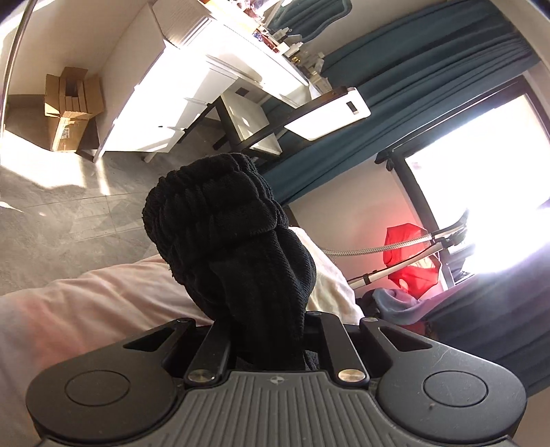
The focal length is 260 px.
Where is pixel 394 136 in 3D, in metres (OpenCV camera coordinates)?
(0.721, -0.636, 1.366)

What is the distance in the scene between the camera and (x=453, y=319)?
4.341 ft

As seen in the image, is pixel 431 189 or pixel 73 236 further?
pixel 431 189

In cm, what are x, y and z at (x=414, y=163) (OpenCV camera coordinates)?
(94.0, -52.2, 151.6)

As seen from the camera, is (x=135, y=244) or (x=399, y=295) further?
(x=399, y=295)

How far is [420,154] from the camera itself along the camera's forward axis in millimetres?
1481

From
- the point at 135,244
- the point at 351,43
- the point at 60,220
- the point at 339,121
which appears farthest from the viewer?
the point at 351,43

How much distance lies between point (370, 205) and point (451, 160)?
26.99 inches

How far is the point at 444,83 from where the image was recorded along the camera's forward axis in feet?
3.689

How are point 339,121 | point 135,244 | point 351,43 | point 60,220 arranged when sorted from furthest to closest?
point 351,43 > point 339,121 > point 135,244 > point 60,220

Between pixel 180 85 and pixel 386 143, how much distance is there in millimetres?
1216

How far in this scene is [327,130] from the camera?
1.157 metres

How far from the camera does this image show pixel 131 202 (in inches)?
37.79

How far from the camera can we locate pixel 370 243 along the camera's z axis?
1.641 m

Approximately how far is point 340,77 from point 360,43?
12.20 inches

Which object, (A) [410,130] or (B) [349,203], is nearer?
(A) [410,130]

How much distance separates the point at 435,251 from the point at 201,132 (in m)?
1.540

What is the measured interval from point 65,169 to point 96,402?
1.110 metres

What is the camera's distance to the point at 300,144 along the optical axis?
61.34 inches

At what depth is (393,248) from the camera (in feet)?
3.699

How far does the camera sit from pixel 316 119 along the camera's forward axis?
100.0 cm

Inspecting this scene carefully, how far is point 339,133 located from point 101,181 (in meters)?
1.349

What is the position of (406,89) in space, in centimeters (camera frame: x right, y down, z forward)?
(80.6, -93.1, 124.2)
